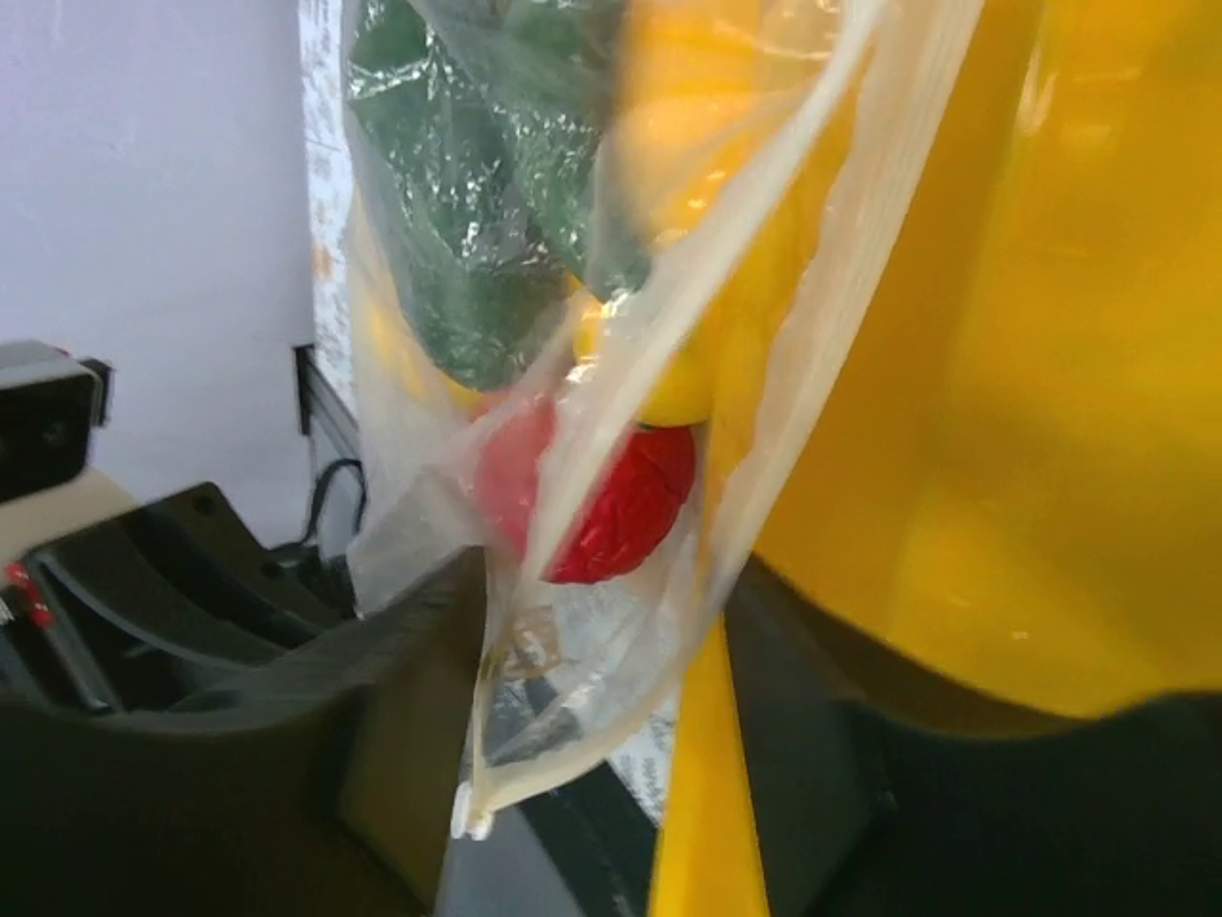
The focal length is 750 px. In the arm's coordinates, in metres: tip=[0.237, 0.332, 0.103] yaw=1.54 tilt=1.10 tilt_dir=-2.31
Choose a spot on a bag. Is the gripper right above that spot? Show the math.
Bag: at (663, 266)
Going straight down, the gripper lands at: (874, 496)
Error right in the picture: about 0.010 m (measured parallel to the ground, though from here the point appears left of the landing spot)
Error up in the picture: about 0.057 m
Picture right, in the arm's axes = (cos(yaw), sin(yaw)) = (cos(1.54), sin(1.54)) = (0.031, 1.000)
Picture up, in the arm's axes = (-sin(yaw), cos(yaw)) = (-1.000, 0.031)
Move = error right * picture right + error up * picture up = 0.010 * (0.031, 1.000) + 0.057 * (-1.000, 0.031) = (-0.057, 0.012) m
New position = tip + move = (0.237, 0.332) + (-0.057, 0.012) = (0.180, 0.344) m
Distance to move = sqrt((-0.057)^2 + 0.012^2) = 0.058 m
Lined up (within 0.02 m)? 0.058 >= 0.02, so no
